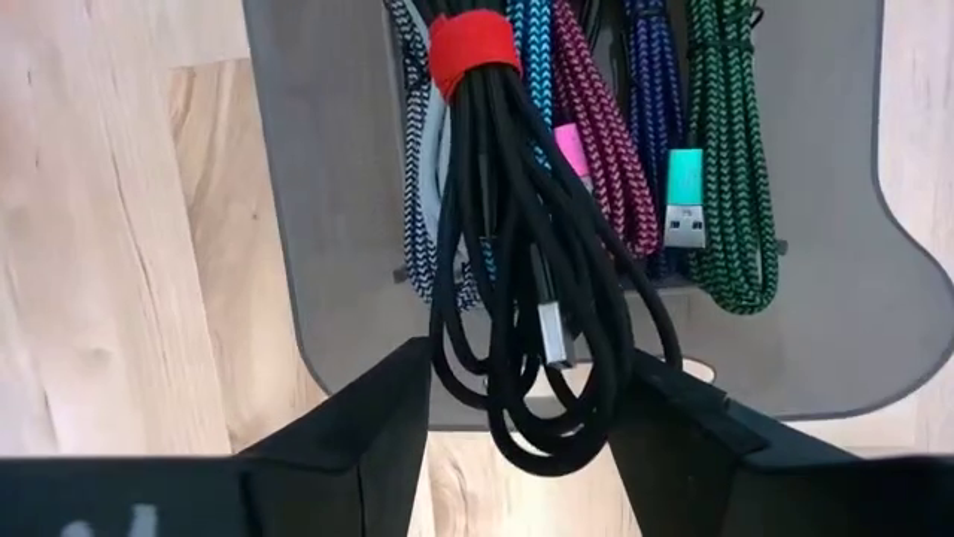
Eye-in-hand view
### how far is the red strap near (474, 52) in front of gripper along the direction its pointing
(in cm) Digits only.
1.9

### Left/right offset of the red strap near (474, 52) with respect to the end effector? (in cm) Digits only. Use signs: + is right.
-1.0

